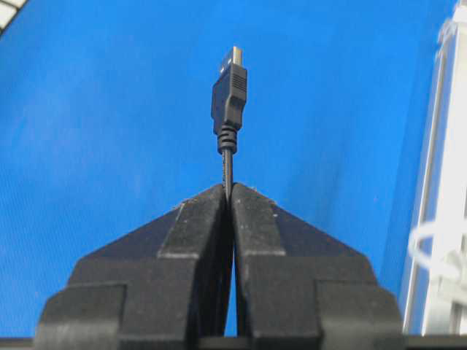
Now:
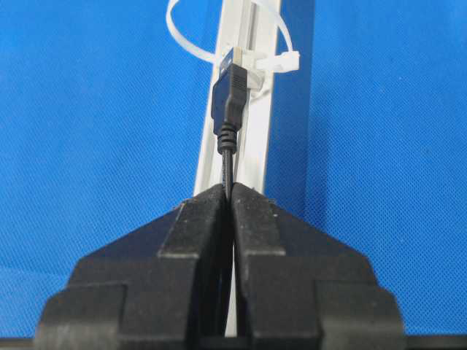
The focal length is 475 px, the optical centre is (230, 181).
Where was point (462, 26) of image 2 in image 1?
out of view
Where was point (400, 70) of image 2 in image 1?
out of view
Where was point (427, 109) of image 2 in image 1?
out of view
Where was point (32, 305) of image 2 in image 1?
out of view
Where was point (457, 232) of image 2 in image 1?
out of view
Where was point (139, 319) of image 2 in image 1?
on the gripper
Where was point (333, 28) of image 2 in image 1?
out of view
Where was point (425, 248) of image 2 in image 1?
out of view
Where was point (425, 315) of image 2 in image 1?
out of view
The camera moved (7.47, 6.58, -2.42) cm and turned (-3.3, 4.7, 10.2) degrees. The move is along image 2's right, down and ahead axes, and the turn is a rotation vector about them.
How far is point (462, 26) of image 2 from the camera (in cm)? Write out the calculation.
Match in image 1: out of view, so can't triangulate
Depth by eye ≈ 27.3 cm
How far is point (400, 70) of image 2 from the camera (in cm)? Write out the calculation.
Match in image 1: out of view, so can't triangulate
Depth by eye ≈ 25.8 cm
